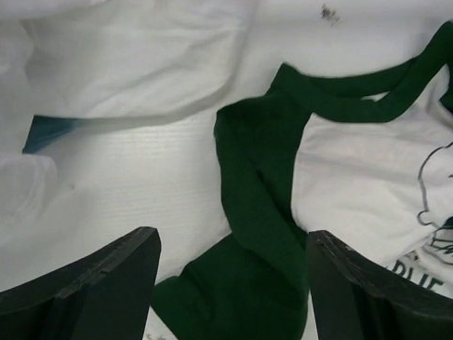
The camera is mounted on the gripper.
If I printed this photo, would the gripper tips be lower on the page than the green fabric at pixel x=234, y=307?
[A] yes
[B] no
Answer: [B]
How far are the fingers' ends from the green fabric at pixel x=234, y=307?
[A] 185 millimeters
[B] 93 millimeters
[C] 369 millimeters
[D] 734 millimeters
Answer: [A]
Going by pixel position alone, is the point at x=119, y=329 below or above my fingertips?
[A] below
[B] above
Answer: [A]
